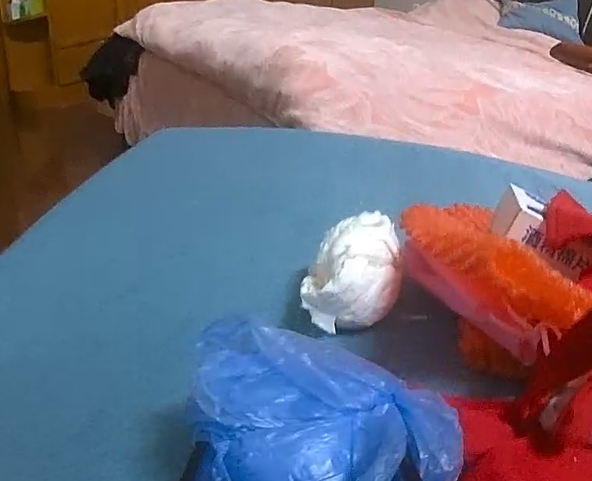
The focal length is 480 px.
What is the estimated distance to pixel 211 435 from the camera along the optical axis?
0.358 ft

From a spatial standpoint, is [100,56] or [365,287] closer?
[365,287]

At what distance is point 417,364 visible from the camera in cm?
21.6

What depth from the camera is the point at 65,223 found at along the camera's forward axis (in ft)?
1.07

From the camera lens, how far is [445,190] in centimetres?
38.9

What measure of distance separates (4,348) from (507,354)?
0.25 m

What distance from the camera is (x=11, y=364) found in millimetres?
205

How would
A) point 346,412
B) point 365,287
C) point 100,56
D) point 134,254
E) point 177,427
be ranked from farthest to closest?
point 100,56
point 134,254
point 365,287
point 177,427
point 346,412

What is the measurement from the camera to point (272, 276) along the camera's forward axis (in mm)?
274

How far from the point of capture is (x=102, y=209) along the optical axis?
13.60 inches

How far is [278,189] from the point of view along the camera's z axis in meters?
0.37

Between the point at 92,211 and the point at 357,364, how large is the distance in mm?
282

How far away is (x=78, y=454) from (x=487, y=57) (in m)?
1.21

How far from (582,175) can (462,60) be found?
0.33 meters

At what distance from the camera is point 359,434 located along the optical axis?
0.11m

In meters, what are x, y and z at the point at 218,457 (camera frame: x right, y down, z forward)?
(-0.019, 0.051, 0.105)

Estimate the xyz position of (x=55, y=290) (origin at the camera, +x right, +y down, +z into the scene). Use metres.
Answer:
(-0.142, 0.025, 0.259)

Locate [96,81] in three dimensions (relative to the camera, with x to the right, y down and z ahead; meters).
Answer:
(-0.719, -0.609, 1.599)

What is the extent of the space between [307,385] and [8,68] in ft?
10.70

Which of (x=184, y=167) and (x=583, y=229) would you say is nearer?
(x=583, y=229)

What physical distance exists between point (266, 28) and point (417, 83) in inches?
12.75

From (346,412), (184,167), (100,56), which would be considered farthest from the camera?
(100,56)

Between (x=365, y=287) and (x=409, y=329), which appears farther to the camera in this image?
(x=409, y=329)
